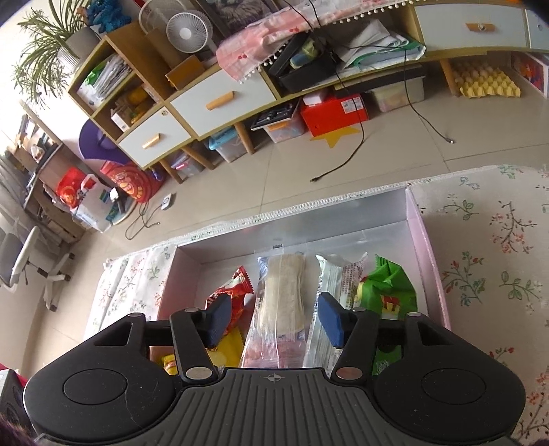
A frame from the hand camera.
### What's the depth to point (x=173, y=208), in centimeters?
114.8 centimeters.

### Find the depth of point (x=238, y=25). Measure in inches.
29.6 inches.

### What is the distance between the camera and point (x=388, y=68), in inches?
24.5 inches.

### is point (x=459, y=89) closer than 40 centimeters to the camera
No.

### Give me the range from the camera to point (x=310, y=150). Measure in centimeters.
88.6 centimeters.

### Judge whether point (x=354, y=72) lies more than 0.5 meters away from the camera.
Yes.

